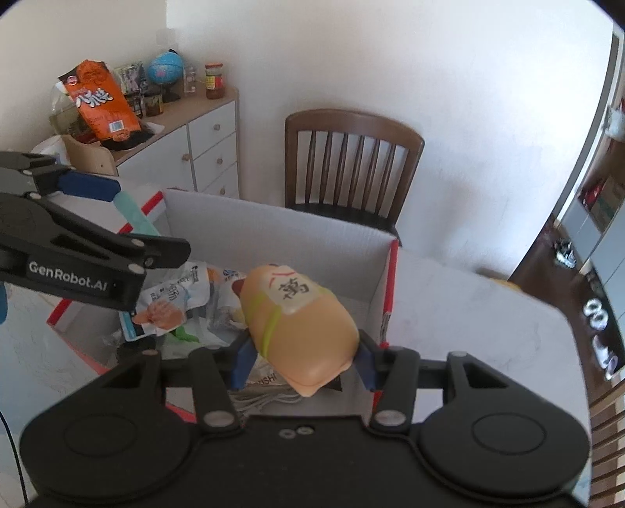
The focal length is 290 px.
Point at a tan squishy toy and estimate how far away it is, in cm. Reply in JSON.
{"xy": [300, 327], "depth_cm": 11.3}
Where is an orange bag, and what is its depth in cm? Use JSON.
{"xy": [90, 83], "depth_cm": 39.0}
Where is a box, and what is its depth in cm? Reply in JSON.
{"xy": [352, 260], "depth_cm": 30.9}
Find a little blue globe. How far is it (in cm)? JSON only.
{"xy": [166, 67], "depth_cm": 77.0}
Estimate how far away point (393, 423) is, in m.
0.055
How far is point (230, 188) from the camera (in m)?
1.129
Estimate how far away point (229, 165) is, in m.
1.057
